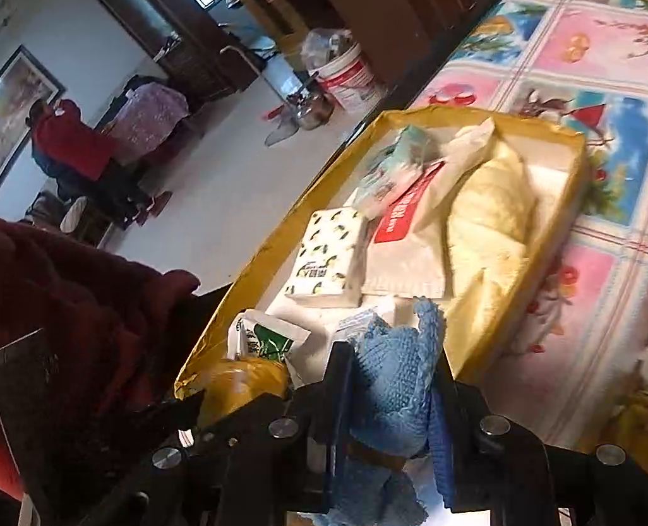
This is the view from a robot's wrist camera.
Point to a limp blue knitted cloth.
395,386
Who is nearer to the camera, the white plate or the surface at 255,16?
No white plate in this image.
